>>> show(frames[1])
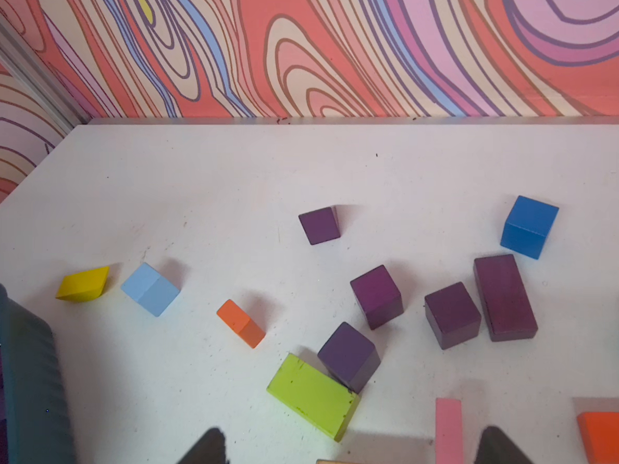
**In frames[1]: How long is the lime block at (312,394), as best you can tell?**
6.0 cm

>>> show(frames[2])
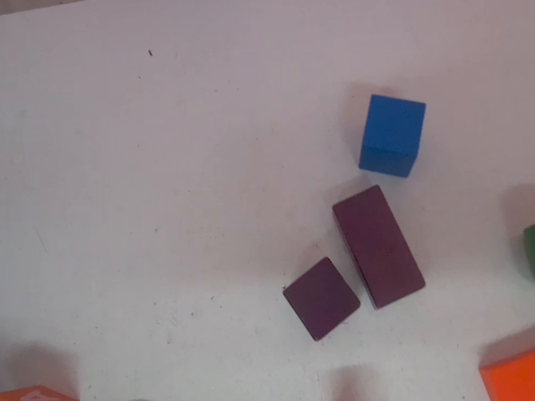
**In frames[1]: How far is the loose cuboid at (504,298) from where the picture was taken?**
25.4 cm

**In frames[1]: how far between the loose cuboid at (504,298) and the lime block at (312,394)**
15.2 cm

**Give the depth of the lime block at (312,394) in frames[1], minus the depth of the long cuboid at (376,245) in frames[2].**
4.6 cm

